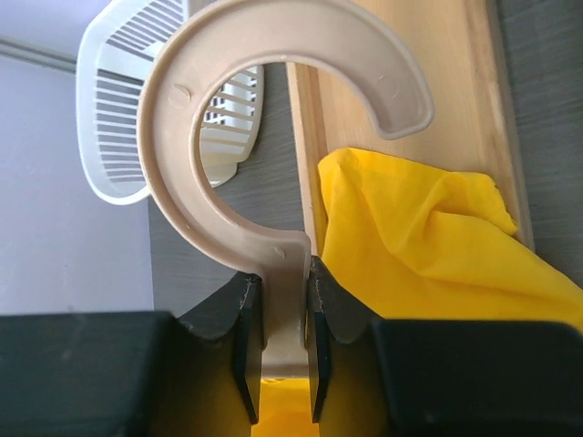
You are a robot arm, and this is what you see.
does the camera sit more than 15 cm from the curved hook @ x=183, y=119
No
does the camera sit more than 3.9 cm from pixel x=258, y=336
Yes
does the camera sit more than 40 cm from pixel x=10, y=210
Yes
